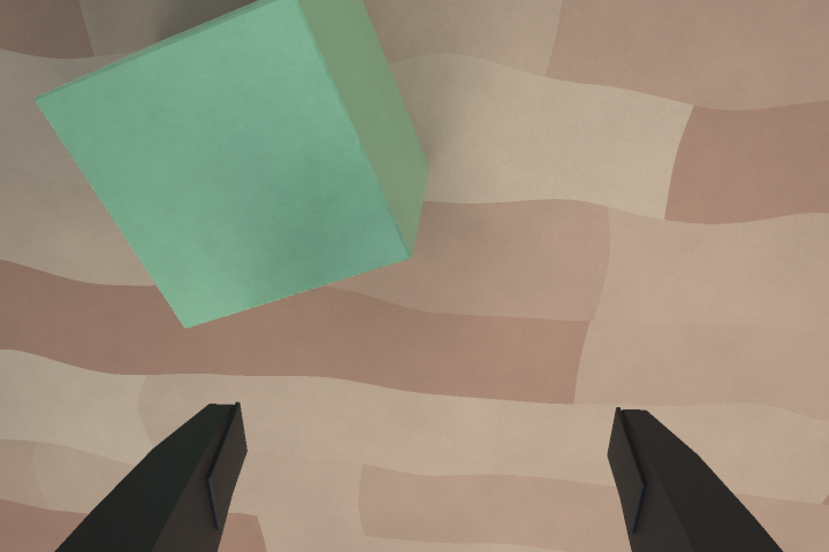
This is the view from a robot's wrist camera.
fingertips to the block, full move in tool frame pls Left 3 cm, up 5 cm, forward 1 cm
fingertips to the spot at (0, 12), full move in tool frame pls Left 9 cm, up 6 cm, forward 6 cm
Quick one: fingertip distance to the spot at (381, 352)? 6 cm
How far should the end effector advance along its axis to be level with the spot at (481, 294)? 5 cm
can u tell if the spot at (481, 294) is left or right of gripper Right
